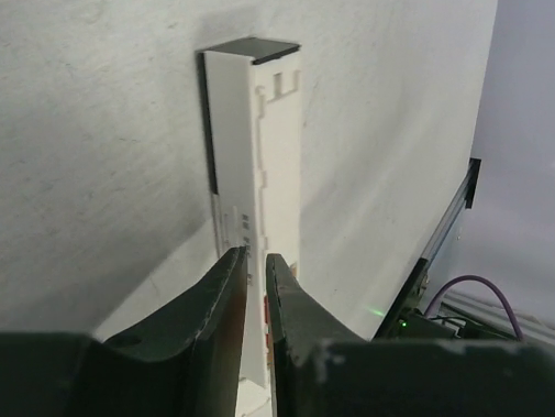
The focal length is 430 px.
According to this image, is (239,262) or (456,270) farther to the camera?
(456,270)

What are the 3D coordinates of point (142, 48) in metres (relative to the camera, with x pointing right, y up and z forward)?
(-0.038, 0.044, 0.119)

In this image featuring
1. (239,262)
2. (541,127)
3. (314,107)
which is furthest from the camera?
(541,127)

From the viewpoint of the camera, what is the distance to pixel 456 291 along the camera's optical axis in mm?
768

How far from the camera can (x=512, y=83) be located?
54.8 cm

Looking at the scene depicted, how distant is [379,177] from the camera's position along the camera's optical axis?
31.6 cm

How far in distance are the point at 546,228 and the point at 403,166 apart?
42.0cm

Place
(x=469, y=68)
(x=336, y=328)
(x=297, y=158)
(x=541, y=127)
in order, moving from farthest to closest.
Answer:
(x=541, y=127) > (x=469, y=68) > (x=297, y=158) > (x=336, y=328)

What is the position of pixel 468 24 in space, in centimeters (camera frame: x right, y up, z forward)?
(17.6, 16.9, 39.8)

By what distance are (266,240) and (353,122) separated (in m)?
0.117

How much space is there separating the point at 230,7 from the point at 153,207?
2.79 inches

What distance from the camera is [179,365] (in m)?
0.055

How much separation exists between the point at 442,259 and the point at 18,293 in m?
0.619

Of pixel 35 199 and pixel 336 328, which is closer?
pixel 336 328

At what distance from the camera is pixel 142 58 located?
12.0 cm

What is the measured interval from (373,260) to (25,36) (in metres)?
0.311

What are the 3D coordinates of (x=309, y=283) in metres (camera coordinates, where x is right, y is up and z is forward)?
(0.019, -0.046, 0.264)

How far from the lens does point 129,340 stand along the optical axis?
7.3cm

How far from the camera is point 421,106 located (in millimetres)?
348

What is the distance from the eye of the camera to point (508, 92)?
558 millimetres

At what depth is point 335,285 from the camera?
30.5 centimetres

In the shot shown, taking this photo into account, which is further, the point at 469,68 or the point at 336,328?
the point at 469,68

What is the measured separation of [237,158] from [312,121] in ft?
0.249
